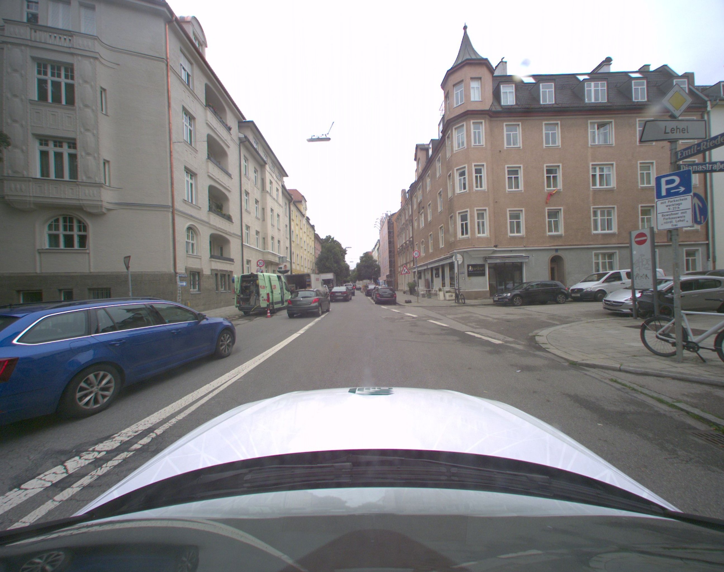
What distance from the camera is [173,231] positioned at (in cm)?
1654

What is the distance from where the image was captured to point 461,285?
2164 cm

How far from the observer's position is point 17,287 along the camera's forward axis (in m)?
14.0

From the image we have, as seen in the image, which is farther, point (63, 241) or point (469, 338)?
point (63, 241)

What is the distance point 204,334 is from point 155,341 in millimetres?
1078

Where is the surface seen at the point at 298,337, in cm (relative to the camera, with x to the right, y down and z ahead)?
(-209, 160, 827)

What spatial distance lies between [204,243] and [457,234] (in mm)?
19093

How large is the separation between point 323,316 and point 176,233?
11.1 metres

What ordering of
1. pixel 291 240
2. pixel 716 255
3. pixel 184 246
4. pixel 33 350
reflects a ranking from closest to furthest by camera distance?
pixel 33 350
pixel 184 246
pixel 716 255
pixel 291 240

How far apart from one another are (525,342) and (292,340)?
631 cm

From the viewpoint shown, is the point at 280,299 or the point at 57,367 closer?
the point at 57,367

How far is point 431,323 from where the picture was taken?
34.2 ft

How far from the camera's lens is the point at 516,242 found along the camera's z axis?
20729 millimetres

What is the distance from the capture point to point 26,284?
46.2 feet

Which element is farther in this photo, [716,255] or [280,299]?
[716,255]

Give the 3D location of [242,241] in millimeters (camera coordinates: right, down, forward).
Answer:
(-12212, -4145, 26545)

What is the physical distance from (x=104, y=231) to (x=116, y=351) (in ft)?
54.6

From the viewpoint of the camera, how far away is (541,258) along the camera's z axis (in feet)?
68.1

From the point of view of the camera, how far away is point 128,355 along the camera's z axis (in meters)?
3.89

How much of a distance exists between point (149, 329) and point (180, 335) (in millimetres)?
585

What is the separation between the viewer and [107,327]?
387cm

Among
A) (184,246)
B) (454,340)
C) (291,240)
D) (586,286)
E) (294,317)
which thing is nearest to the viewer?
(454,340)

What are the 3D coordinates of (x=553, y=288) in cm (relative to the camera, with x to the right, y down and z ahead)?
(1089, 22, 1582)
